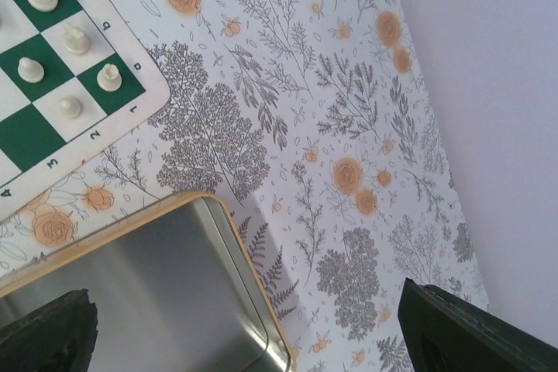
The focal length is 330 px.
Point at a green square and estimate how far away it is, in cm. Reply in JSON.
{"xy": [23, 135], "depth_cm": 24.1}
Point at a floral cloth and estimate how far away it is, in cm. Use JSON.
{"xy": [293, 129], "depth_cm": 33.7}
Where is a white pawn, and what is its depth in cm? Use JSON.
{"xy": [30, 69], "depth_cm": 23.7}
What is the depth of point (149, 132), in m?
0.279
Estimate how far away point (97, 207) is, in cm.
26.4
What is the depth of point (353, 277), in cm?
37.6
